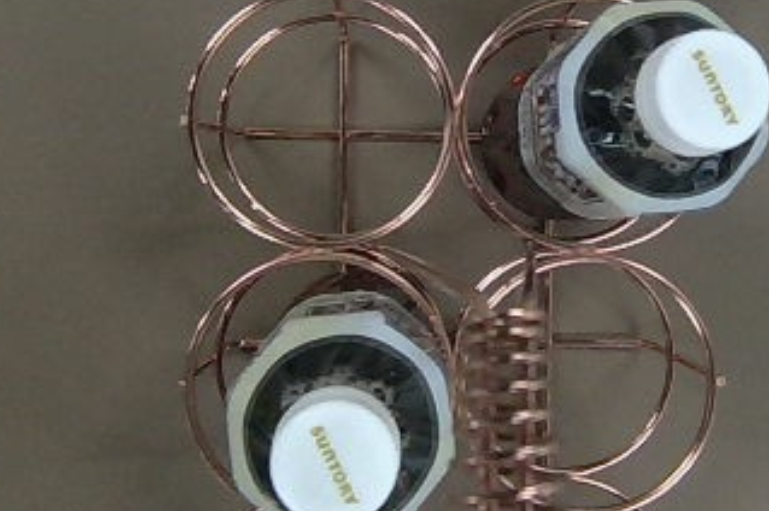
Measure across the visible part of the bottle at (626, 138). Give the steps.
Real size ≈ 6.0 cm
Opposite edges: (626, 3), (626, 215)
Apparent size = 215 − 3 = 212 px
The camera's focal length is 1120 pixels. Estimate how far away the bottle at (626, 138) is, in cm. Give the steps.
Depth = focal length × real size / apparent size = 1120 × 6.0 / 212 = 31.7 cm
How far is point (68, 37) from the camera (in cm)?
45.1
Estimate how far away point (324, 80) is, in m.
0.46
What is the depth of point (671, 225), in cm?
46.7
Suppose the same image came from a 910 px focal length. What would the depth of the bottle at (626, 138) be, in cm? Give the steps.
Depth = focal length × real size / apparent size = 910 × 6.0 / 212 = 25.8 cm
